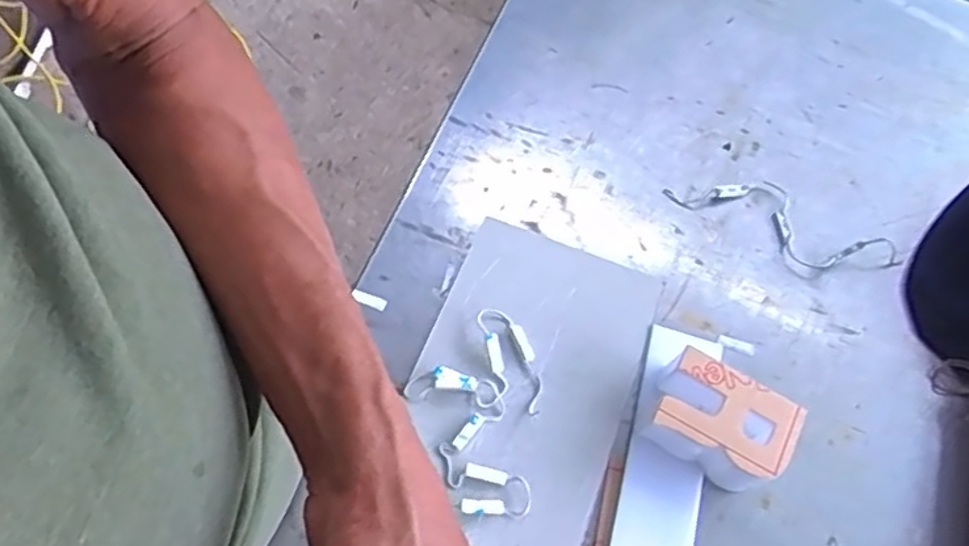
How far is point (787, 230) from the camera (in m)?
0.560
